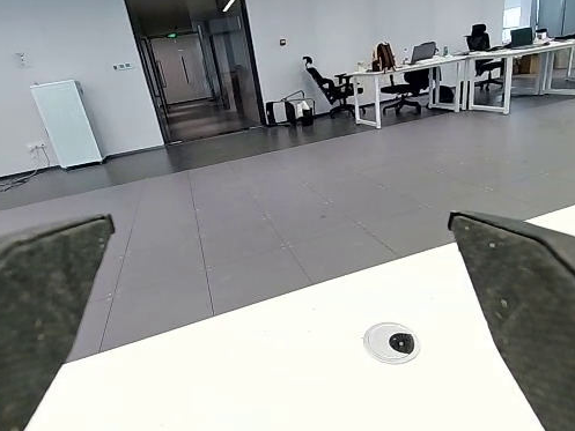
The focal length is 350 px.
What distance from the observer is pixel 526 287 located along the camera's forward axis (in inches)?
2.57

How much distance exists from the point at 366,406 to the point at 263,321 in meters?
0.176

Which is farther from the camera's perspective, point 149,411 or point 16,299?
point 149,411

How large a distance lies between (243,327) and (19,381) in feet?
1.345

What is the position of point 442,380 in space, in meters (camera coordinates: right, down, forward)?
(0.153, 0.163, 0.339)

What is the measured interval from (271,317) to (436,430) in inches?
9.21

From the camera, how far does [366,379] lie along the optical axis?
1.163ft

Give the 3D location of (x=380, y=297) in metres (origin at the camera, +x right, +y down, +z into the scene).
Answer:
(0.127, 0.112, 0.472)

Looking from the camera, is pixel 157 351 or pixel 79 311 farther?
pixel 157 351

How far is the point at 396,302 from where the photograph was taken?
17.99 inches

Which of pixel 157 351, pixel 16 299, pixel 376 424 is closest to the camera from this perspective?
pixel 16 299

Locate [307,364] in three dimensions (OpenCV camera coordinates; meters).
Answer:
(0.022, 0.164, 0.385)

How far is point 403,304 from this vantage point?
45.3 centimetres

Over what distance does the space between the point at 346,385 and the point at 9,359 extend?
1.121 feet

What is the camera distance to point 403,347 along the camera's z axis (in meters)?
0.386

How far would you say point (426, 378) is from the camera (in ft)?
1.129

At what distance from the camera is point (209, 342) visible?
44.3cm

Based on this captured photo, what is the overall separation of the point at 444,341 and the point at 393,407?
10.6cm

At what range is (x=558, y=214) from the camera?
0.584m

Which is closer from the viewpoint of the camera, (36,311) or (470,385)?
(36,311)

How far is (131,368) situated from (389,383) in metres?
0.296

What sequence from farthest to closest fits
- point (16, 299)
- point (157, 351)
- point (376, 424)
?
point (157, 351), point (376, 424), point (16, 299)

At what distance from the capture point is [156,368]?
417mm
